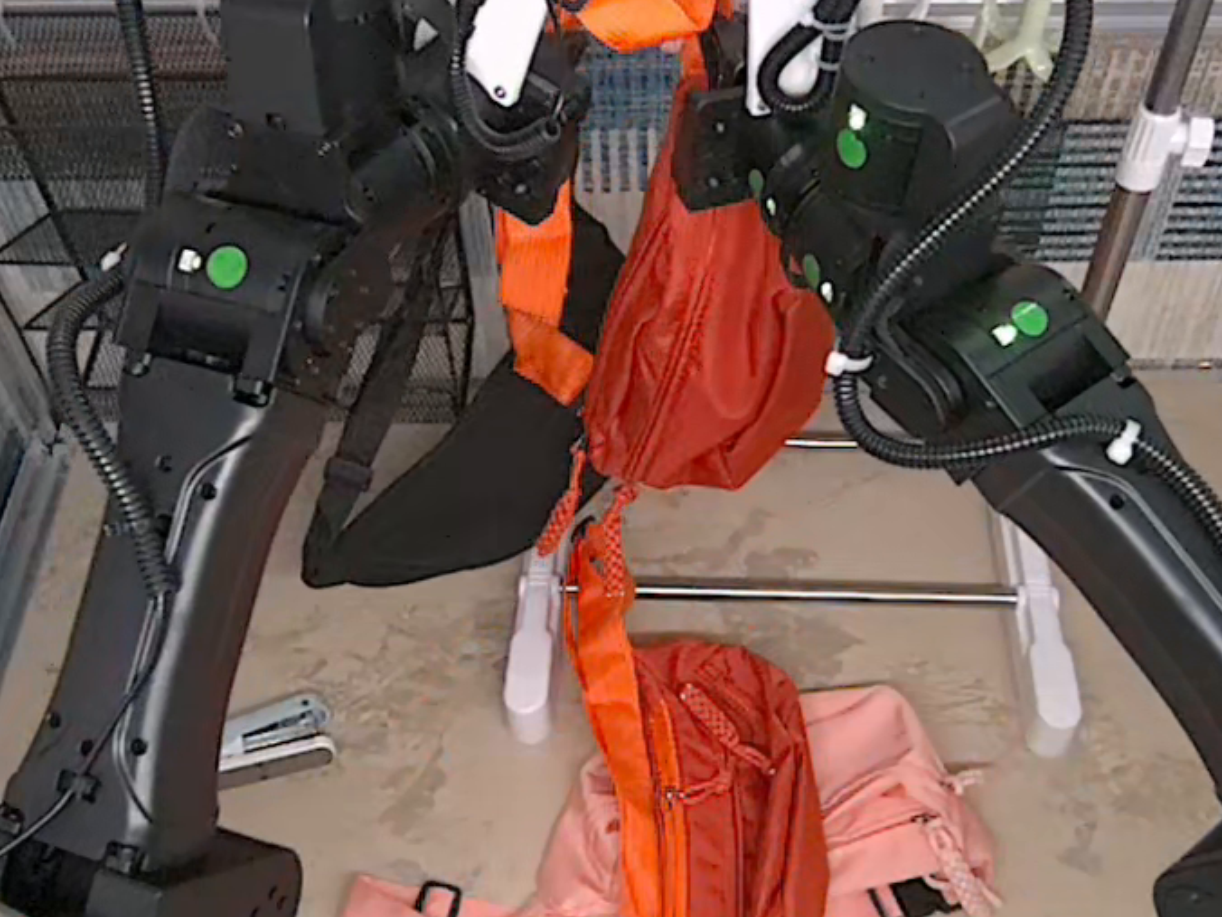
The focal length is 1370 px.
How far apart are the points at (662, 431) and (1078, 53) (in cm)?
35.9
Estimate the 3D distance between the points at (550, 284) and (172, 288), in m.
0.30
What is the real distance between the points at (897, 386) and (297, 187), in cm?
24.5
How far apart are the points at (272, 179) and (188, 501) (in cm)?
12.8
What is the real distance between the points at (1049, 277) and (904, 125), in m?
0.10
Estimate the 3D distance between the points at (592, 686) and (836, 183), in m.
0.49
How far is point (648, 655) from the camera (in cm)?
97.8
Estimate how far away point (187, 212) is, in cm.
49.8
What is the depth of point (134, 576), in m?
0.47
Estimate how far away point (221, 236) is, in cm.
49.0
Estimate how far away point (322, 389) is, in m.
0.53
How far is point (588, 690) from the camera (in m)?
0.95
